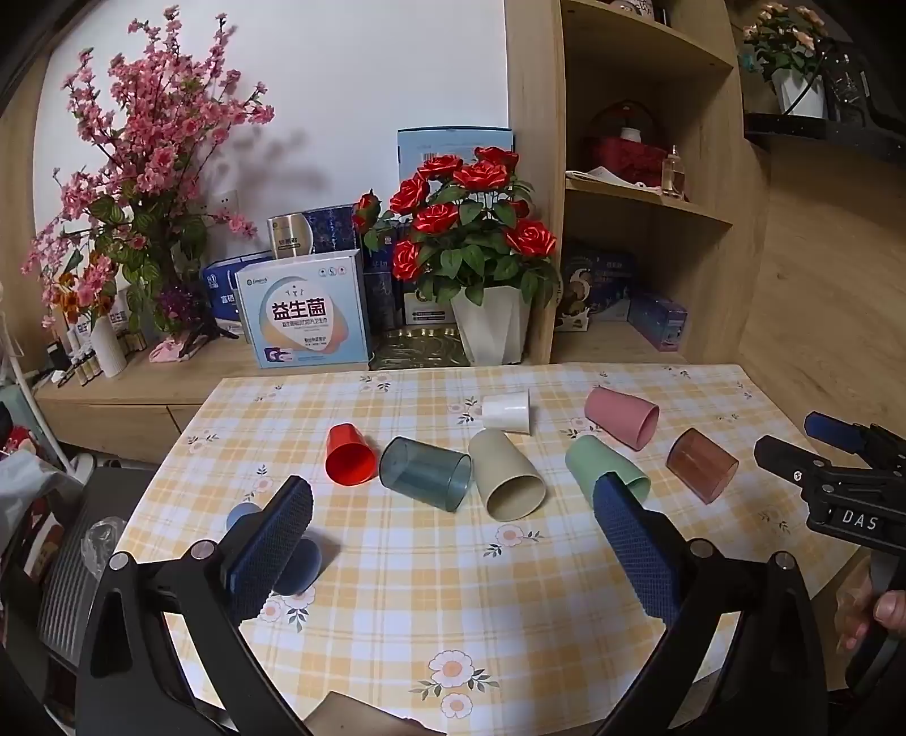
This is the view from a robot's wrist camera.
### the beige cup located at (507, 474) how wide
I need it in inches. Digits only.
2.5

### Where along the depth axis is the beige cup located at (507, 474), counting from the camera? I need it in inches. Digits only.
13.8

### Need depth of the brownish translucent cup located at (702, 466) from the camera. I need it in inches. Digits only.
13.9

### Estimate the distance between the camera and the red cup located at (350, 456). I need it in inches. Digits only.
17.4

